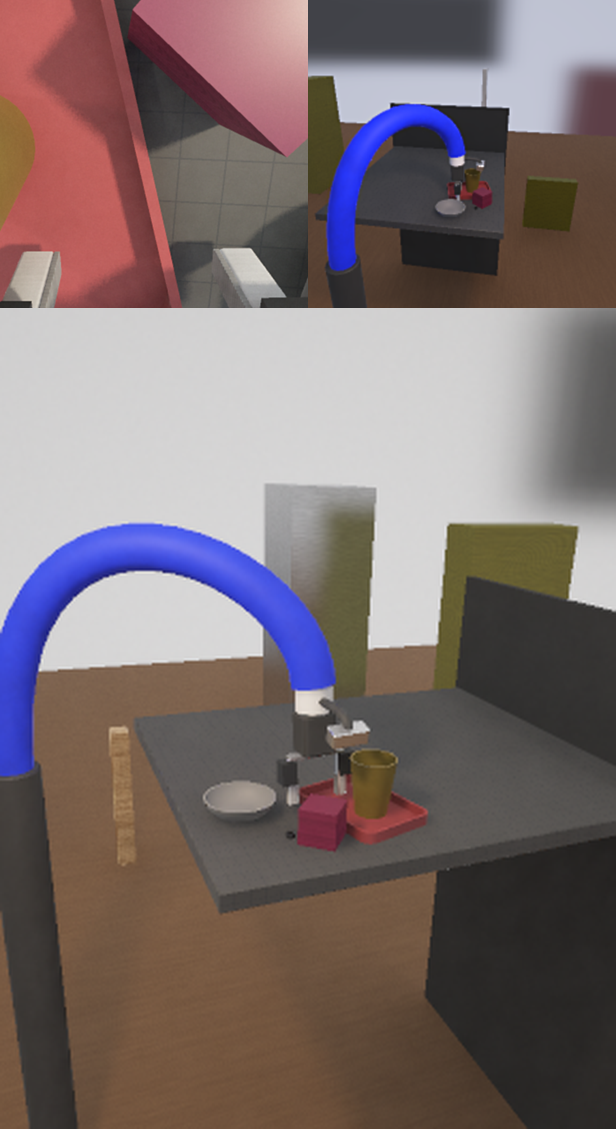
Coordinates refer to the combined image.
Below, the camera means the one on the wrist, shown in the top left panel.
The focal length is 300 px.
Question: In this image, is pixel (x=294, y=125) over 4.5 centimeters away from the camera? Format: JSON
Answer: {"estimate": true}

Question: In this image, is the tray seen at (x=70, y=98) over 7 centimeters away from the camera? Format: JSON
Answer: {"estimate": true}

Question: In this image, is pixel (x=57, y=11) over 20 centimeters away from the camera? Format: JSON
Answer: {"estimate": false}

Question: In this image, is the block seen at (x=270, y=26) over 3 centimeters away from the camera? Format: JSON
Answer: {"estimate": true}

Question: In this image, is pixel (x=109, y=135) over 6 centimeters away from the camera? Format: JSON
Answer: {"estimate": true}

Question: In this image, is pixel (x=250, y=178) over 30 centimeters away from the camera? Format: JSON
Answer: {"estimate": false}

